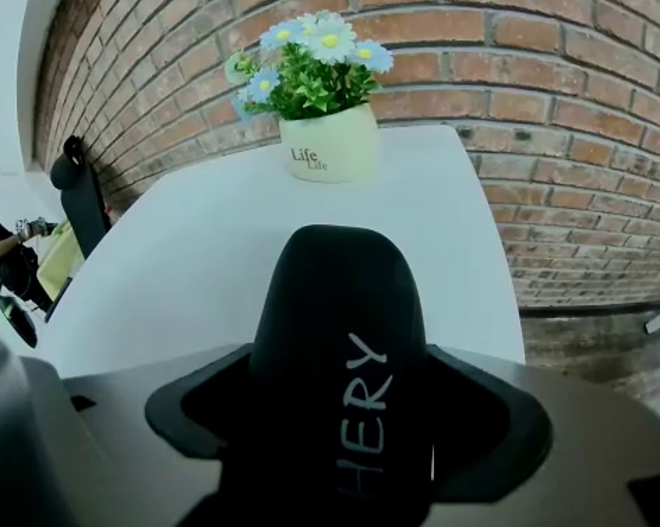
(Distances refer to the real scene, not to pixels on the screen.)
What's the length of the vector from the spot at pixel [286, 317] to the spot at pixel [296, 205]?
17 centimetres
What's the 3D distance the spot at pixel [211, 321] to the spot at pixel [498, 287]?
22 centimetres
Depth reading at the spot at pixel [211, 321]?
17 centimetres
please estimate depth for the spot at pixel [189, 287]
20 centimetres
